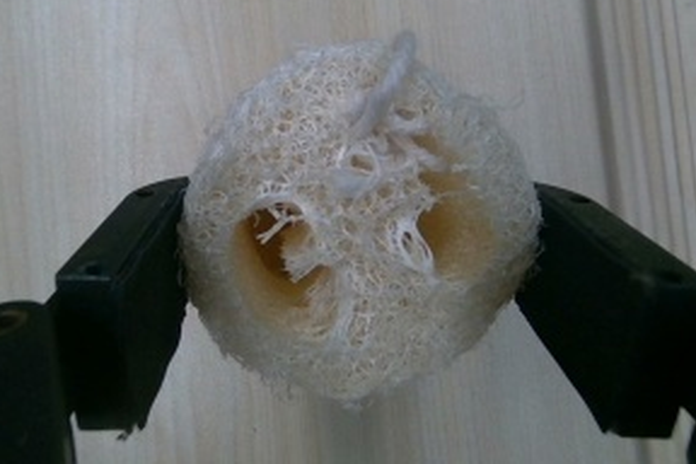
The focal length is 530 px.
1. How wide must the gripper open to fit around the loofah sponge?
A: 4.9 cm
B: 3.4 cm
A
